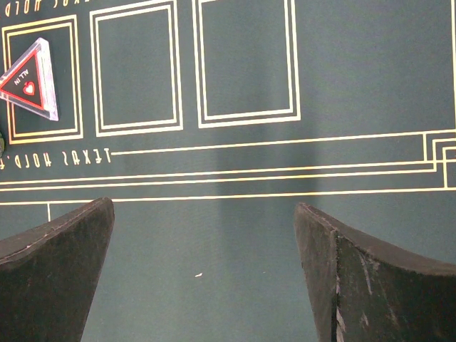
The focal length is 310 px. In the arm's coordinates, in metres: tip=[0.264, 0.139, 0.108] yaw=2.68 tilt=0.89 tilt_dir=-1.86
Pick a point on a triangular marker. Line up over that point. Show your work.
Triangular marker: at (23, 87)
Going straight down, the gripper lands at: (232, 191)
Offset right in the picture ≈ -0.183 m
Offset up in the picture ≈ 0.091 m
Picture right, in the arm's axes = (cos(yaw), sin(yaw)) = (cos(2.68), sin(2.68)) = (-0.895, 0.445)
Picture up, in the arm's axes = (-sin(yaw), cos(yaw)) = (-0.445, -0.895)
Move = offset right · picture right + offset up · picture up = -0.183 · (-0.895, 0.445) + 0.091 · (-0.445, -0.895) = (0.123, -0.163) m
Target = tip + move = (0.264, 0.139) + (0.123, -0.163) = (0.387, -0.024) m
Distance to move = √(0.123² + (-0.163)²) = 0.204 m
Lined up already (within 0.02 m)? 0.204 ≥ 0.02, so no
